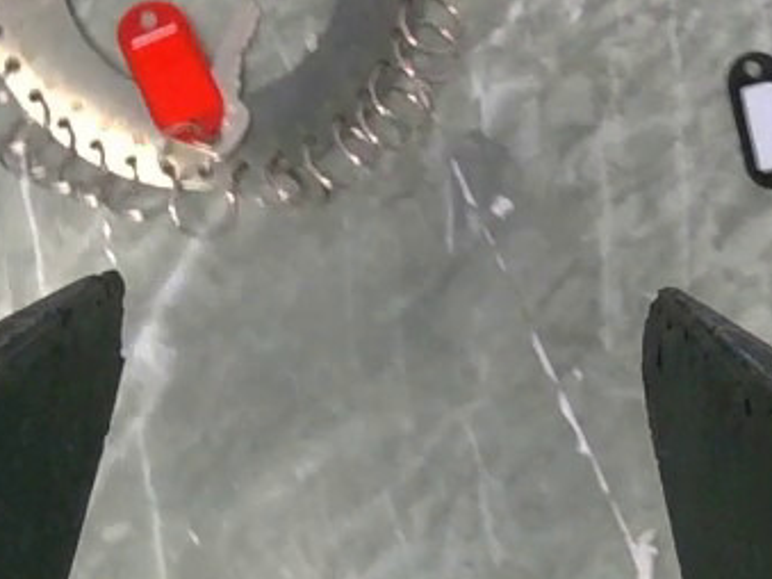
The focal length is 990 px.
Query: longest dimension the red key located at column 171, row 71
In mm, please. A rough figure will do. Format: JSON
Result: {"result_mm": 48}
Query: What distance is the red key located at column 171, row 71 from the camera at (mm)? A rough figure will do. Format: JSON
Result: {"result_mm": 303}
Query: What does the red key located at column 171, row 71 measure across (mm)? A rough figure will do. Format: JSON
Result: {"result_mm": 22}
